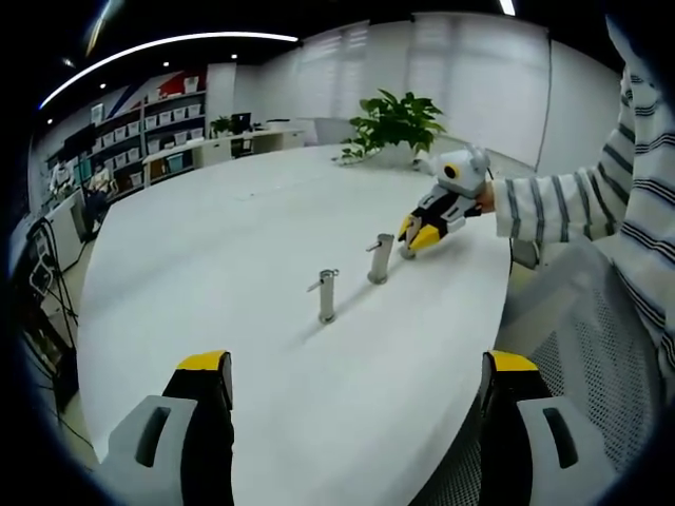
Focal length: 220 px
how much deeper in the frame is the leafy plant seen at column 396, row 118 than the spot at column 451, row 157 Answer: 48 cm.
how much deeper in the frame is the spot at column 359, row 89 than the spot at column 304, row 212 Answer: 208 cm.
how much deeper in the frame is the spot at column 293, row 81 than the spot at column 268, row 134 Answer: 43 cm.
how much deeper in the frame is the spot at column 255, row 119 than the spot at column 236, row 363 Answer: 420 cm.
